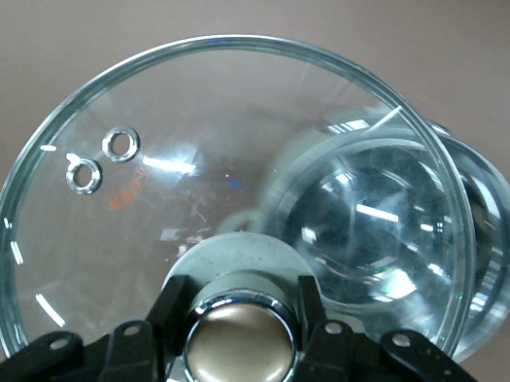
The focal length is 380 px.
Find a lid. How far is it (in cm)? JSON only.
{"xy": [163, 153], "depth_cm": 20.7}
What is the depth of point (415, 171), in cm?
19.9
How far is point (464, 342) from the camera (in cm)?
37.8
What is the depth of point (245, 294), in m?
0.14
